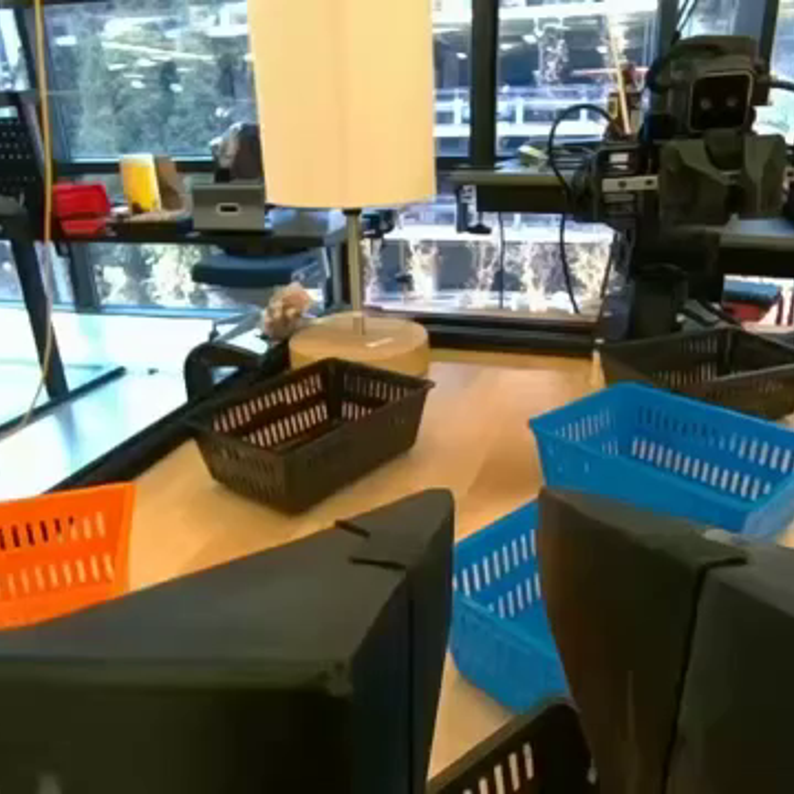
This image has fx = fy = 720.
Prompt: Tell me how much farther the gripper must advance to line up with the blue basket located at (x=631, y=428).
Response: 15.5 in

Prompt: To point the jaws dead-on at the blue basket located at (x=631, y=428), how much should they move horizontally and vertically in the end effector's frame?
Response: right: 5.4 in and down: 5.6 in

